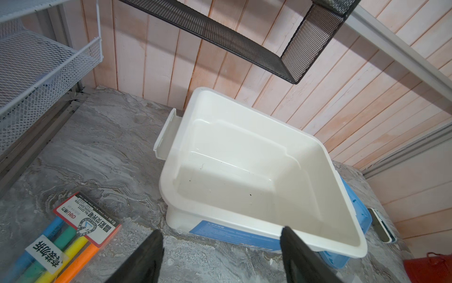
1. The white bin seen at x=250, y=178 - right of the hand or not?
yes
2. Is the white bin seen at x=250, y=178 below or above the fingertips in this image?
The white bin seen at x=250, y=178 appears above the fingertips in the image.
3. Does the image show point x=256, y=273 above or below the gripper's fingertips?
Point x=256, y=273 appears below the gripper's fingertips in the image.
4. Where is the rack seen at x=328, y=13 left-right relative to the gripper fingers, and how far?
17.5 cm right, more or less.
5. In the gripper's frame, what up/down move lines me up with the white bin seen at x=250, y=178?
Move the gripper 19.3 cm down.
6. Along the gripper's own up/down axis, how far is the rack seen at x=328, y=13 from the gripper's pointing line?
15.1 cm up relative to the gripper axis.
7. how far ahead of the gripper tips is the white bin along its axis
30.3 cm.
